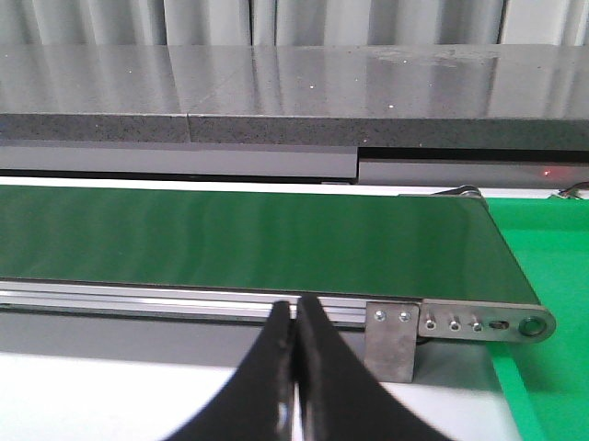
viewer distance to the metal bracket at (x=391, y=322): 28.8 cm
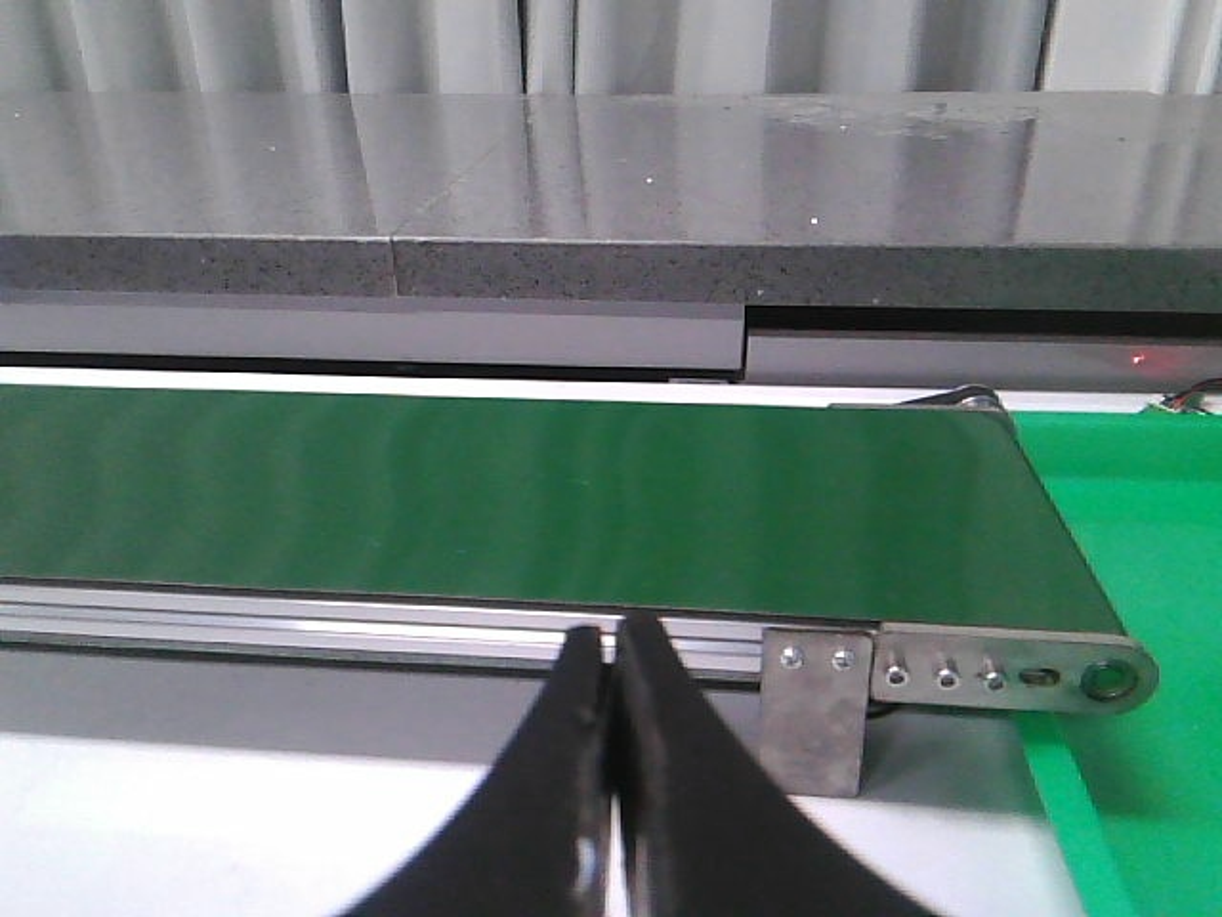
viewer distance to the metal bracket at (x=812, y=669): 28.7 cm
